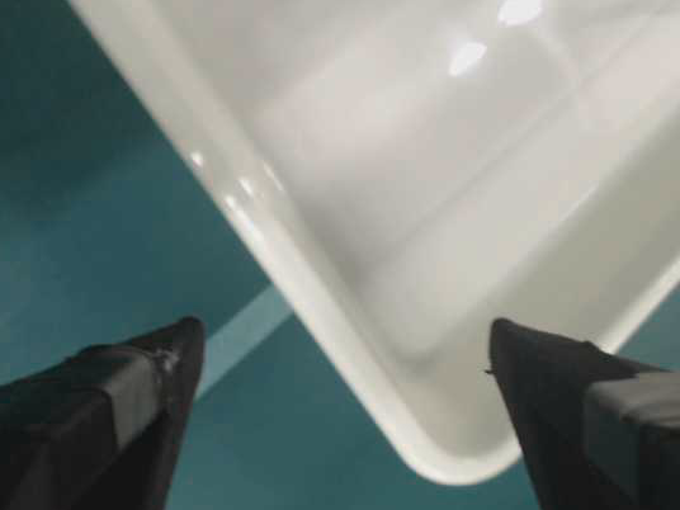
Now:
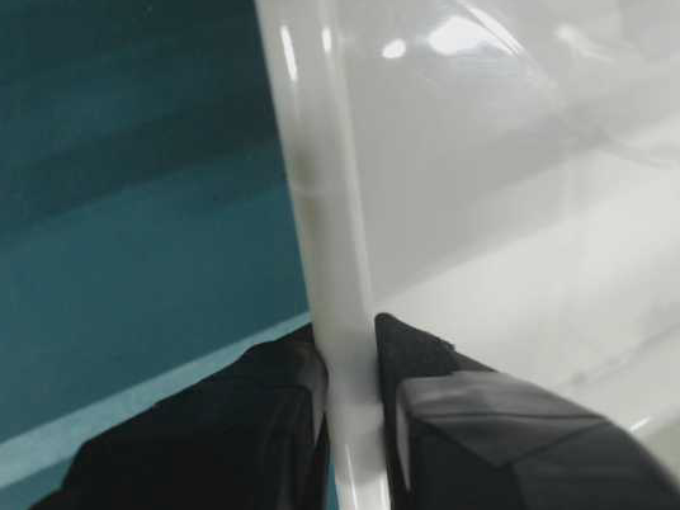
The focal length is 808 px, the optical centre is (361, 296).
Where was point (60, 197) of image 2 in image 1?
[114, 177]
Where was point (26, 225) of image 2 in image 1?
[96, 208]
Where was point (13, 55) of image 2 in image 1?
[38, 74]
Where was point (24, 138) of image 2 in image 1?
[70, 138]
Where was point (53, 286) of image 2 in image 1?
[135, 252]
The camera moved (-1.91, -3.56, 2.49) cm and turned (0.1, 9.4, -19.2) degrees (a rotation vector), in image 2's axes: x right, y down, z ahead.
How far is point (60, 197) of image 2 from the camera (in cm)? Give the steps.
In image 1: (114, 177)
Lens distortion: small
Without the rotation = (114, 177) rotated by (-0.1, -9.4, 19.2) degrees = (20, 69)
Disparity in y = 69 - 197 = -128 px
Pixels from centre = 69 - 296 = -227 px
Depth = (focal length × move down - pixels from centre × move ahead) / disparity = (808 × (-3.56) - (-227) × 2.49) / (-128) = (-2876.48 - (-565.23)) / (-128) = -2311.25 / (-128) = 18.1 cm
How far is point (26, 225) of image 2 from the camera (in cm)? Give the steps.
In image 1: (96, 208)
Lens distortion: small
Without the rotation = (96, 208) rotated by (-0.1, -9.4, 19.2) degrees = (-10, 93)
Disparity in y = 93 - 225 = -132 px
Pixels from centre = 93 - 296 = -203 px
Depth = (focal length × move down - pixels from centre × move ahead) / disparity = (808 × (-3.56) - (-203) × 2.49) / (-132) = (-2876.48 - (-505.47)) / (-132) = -2371.01 / (-132) = 18.0 cm
